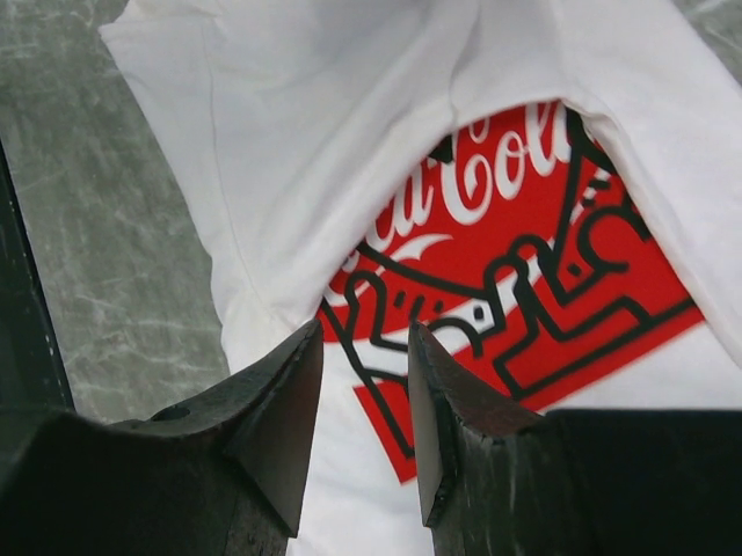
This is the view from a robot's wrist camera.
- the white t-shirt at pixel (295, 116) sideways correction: Left 5.5 centimeters
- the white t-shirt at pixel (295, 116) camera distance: 31.4 centimeters
